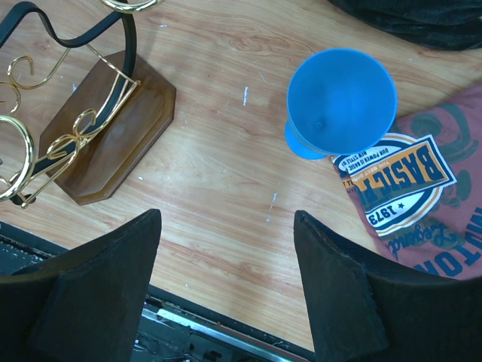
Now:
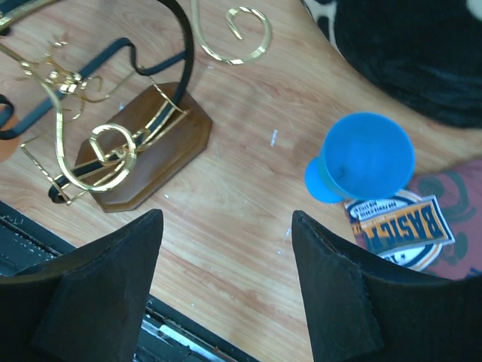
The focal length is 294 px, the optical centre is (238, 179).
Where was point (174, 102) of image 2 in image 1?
[126, 73]
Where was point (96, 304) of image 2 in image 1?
on the gripper
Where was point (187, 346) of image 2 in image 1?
[188, 326]
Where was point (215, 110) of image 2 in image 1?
[176, 75]
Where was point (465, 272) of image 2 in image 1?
[469, 214]
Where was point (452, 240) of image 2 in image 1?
[453, 181]
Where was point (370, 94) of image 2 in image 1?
[348, 27]
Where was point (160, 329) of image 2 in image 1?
[158, 313]
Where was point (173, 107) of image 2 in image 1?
[126, 79]
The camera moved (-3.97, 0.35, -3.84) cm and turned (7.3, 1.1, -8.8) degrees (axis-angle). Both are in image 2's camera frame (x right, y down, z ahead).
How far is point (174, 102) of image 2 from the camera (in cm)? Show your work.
In image 1: (126, 73)
Lens distortion: small
Without the rotation = (126, 73) rotated by (-7.3, -1.1, 8.8) degrees = (138, 97)
Shift in x = 138 - 174 = -36 px
Pixels from centre = 138 - 238 = -100 px
Depth = (focal length * move right - pixels from centre * move ahead) / shift = (294 * (-3.97) - (-100) * (-3.84)) / (-36) = (-1167.18 - 384) / (-36) = -1551.18 / (-36) = 43.1 cm
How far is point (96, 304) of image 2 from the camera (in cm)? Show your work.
In image 1: it moves with the camera, so can't triangulate
Estimated depth: about 8.0 cm
